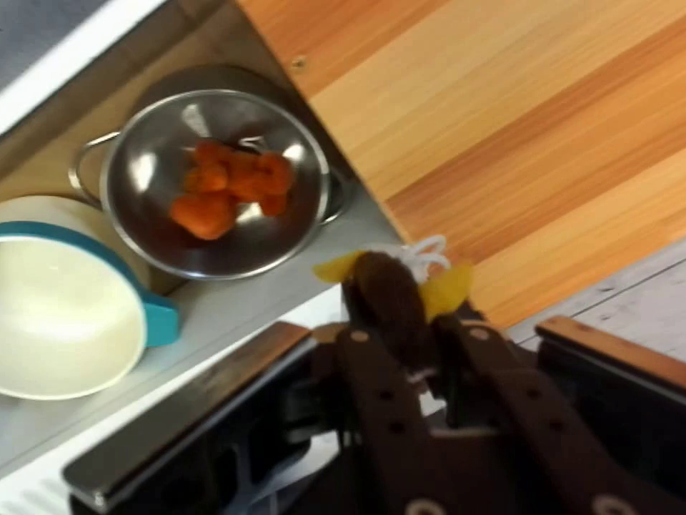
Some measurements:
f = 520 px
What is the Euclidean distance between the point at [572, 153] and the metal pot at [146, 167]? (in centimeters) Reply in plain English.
A straight line from the point at [572, 153] to the metal pot at [146, 167] would be 22 cm long.

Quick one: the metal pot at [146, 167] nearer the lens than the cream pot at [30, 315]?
Yes.

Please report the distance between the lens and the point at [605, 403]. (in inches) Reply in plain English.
The distance from the camera to the point at [605, 403] is 5 in.

